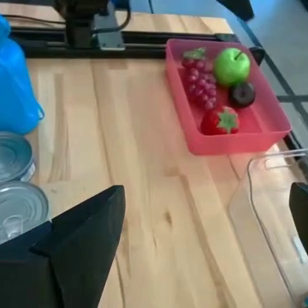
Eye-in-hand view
### Give me the depth of the red tray located at (258, 137). Use a full sentence.
In camera coordinates, the red tray located at (258, 137) has a depth of 0.477 m.

### Find the true width of the green apple located at (233, 62). Use a full sentence.
Side to side, the width of the green apple located at (233, 62) is about 0.076 m.

### Distance of the strawberry located at (222, 121) from the lens? Use a full sentence.
The distance between the lens and the strawberry located at (222, 121) is 0.478 m.

